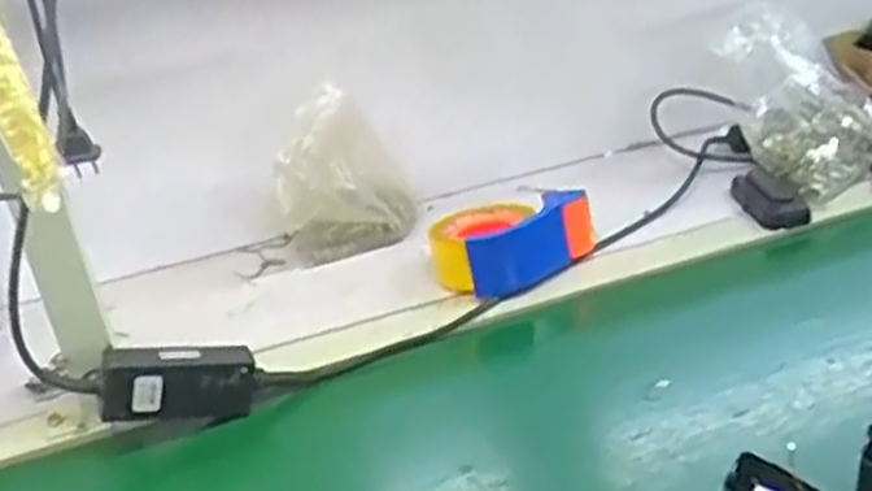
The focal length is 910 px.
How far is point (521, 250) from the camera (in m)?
0.849
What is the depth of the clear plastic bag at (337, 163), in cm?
94.7
